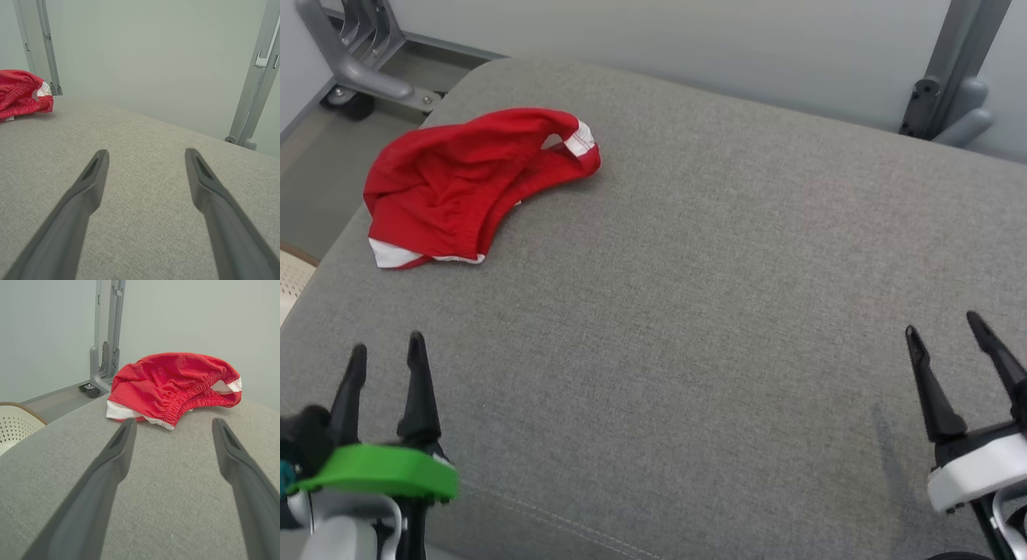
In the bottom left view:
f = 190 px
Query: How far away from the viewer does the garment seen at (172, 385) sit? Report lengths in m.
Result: 0.334 m.
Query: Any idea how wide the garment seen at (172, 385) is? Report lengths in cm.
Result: 12.9 cm.
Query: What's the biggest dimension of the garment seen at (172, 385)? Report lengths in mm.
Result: 241 mm.
